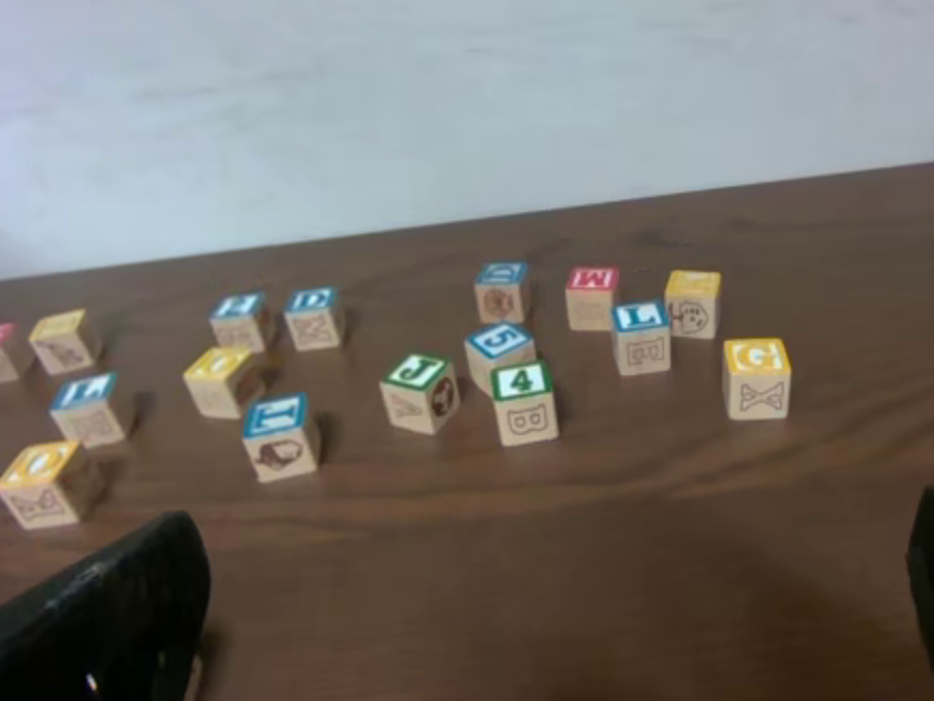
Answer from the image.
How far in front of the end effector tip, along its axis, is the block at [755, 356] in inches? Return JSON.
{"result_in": 9.5}
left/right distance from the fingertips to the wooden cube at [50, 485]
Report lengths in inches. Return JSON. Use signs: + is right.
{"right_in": -9.5}
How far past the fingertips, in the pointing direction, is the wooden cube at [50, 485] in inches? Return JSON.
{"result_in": 7.7}
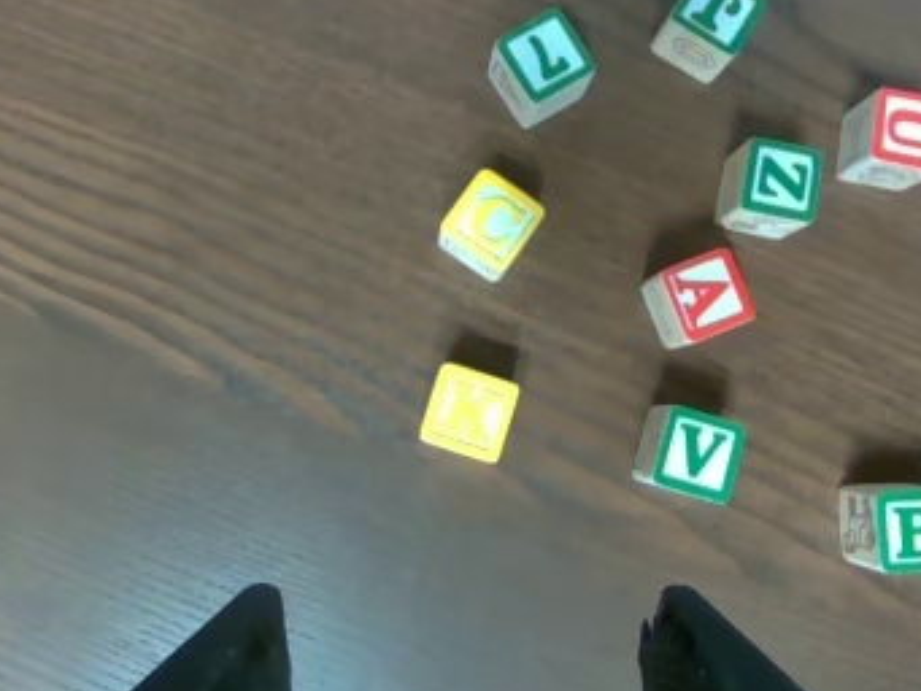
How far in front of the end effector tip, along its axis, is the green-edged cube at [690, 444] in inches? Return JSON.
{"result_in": 8.0}
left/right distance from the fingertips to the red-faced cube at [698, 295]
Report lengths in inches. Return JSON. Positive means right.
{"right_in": 3.5}
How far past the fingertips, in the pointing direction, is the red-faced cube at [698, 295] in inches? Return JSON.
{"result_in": 9.1}
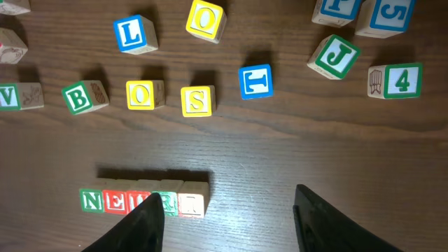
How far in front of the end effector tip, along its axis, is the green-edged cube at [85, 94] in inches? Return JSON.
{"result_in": 6.3}
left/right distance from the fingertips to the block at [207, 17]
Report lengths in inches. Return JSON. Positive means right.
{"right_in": -0.6}
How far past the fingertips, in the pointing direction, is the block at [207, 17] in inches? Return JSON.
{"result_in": 6.3}
